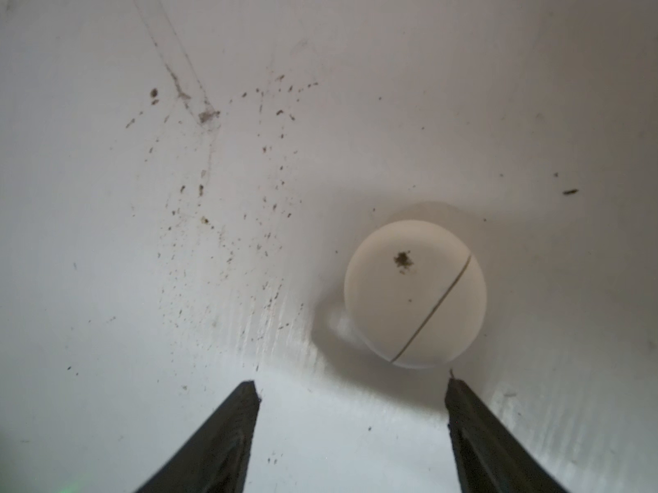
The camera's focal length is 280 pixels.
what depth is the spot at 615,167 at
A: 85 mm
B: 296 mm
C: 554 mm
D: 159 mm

A

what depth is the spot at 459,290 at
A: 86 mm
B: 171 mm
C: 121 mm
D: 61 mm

A

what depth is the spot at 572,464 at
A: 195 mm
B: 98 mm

B

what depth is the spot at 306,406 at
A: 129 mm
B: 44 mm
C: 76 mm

A

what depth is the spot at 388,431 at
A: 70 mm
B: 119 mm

B

